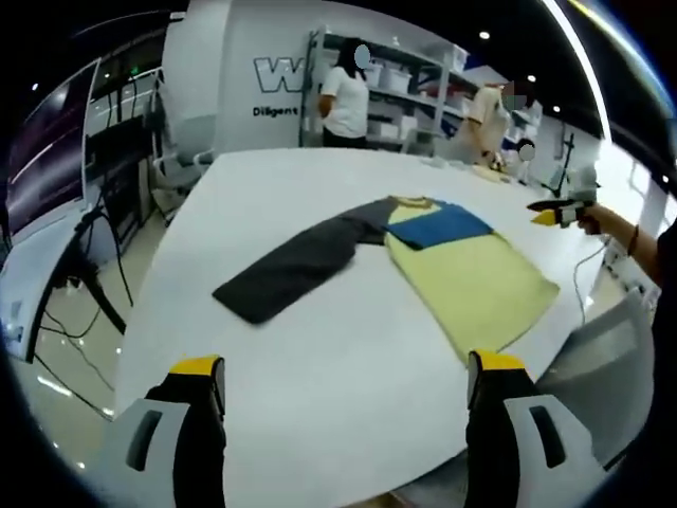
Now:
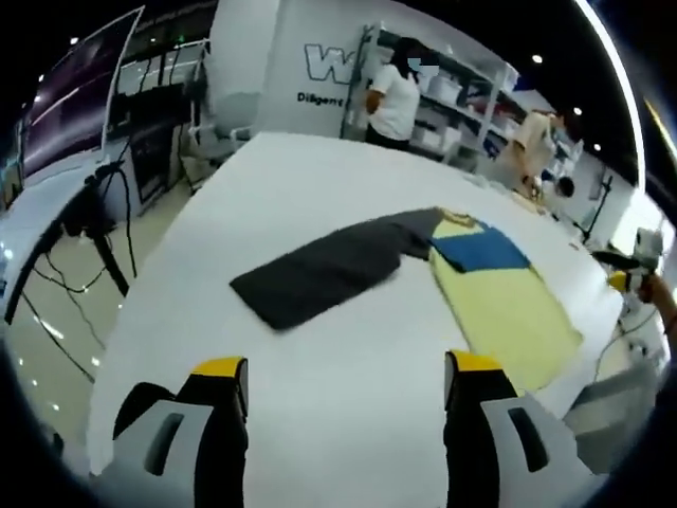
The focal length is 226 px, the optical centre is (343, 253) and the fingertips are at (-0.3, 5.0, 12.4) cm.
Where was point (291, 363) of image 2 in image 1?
[270, 349]
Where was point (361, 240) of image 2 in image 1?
[319, 238]
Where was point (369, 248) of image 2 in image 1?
[327, 243]
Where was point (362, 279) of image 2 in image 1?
[321, 272]
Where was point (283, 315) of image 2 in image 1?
[259, 311]
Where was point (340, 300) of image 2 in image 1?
[305, 291]
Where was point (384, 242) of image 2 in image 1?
[340, 236]
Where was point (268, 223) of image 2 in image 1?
[238, 238]
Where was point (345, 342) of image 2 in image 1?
[314, 325]
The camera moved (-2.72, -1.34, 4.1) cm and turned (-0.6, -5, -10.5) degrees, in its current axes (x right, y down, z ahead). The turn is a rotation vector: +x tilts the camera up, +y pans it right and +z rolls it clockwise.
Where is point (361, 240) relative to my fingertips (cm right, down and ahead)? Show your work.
In image 1: (319, 238)
Lens distortion: small
Corrected for the turn = (319, 238) rotated by (0.6, 5, 10.5) degrees = (342, 233)
Disparity in x = 342 − 361 = -19 px
Pixels from centre = 342 − 343 = -1 px
Depth = (focal length × move right − pixels from centre × move ahead) / disparity = (226 × (-2.72) − (-1) × 4.1) / (-19) = (-614.72 − (-4.1)) / (-19) = -610.62 / (-19) = 32.1 cm
Right of the camera = (x − centre x) × depth / focal length = (361 − 343) × 32.1 / 226 = 2.6 cm
Down from the camera = (y − centre y) × depth / focal length = (240 − 253) × 32.1 / 226 = -1.8 cm
From the fingertips = (right, down, depth) − fingertips = (2.6, -1.8, 32.1) − (-0.3, 5.0, 12.4) = (2.9, -6.8, 19.7) cm
Between the fingers? no
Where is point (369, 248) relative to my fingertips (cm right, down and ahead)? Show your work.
In image 1: (327, 243)
Lens distortion: small
Corrected for the turn = (327, 243) rotated by (0.6, 5, 10.5) degrees = (349, 240)
Disparity in x = 349 − 369 = -20 px
Pixels from centre = 349 − 343 = 6 px
Depth = (focal length × move right − pixels from centre × move ahead) / disparity = (226 × (-2.72) − 6 × 4.1) / (-20) = (-614.72 − 24.6) / (-20) = -639.32 / (-20) = 32.0 cm
Right of the camera ≈ 3.8 cm
Down from the camera ≈ -0.8 cm
From the fingertips = (right, down, depth) − fingertips = (3.8, -0.8, 32.0) − (-0.3, 5.0, 12.4) = (4.1, -5.8, 19.6) cm
Between the fingers? no
